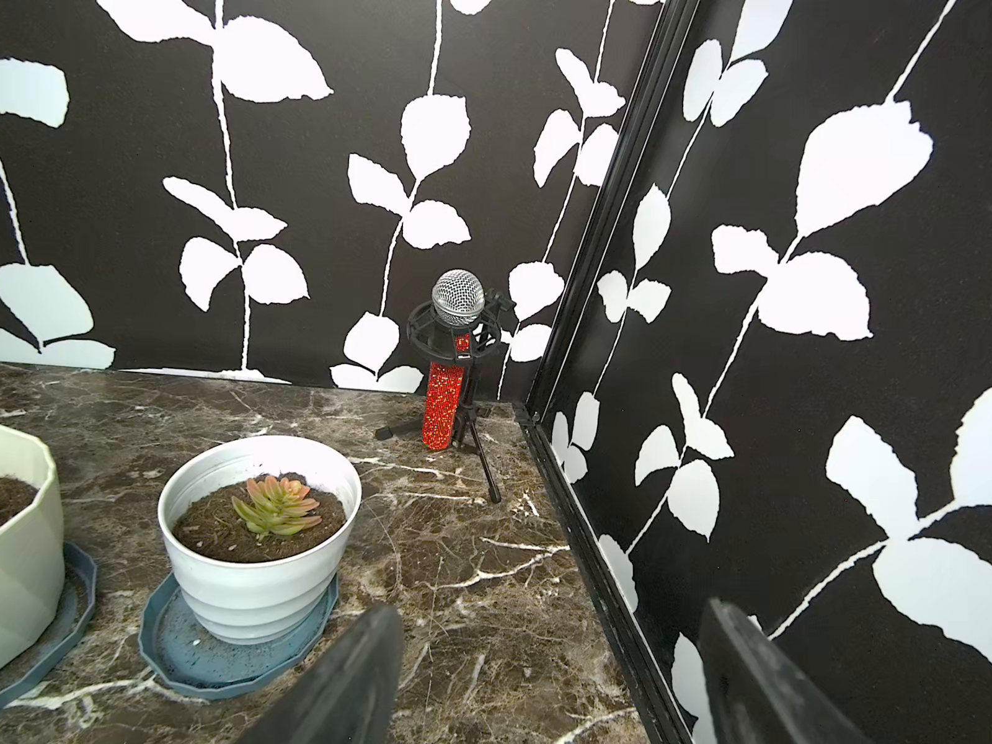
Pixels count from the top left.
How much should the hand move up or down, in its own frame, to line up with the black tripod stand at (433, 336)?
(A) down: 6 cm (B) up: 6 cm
A
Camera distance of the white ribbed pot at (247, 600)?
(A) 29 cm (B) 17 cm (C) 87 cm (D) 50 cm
A
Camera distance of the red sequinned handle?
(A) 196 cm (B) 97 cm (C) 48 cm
C
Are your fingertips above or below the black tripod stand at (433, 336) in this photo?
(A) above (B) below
B
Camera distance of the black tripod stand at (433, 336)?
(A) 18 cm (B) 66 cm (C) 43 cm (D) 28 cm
C
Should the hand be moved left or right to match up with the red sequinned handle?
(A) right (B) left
B
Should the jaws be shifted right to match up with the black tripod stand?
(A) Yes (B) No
B
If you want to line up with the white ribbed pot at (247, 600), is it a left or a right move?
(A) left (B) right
A
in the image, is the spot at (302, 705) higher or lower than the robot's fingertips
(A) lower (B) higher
A
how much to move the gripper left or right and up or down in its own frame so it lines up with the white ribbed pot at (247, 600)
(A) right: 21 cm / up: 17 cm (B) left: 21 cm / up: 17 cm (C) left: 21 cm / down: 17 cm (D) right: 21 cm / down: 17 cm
C
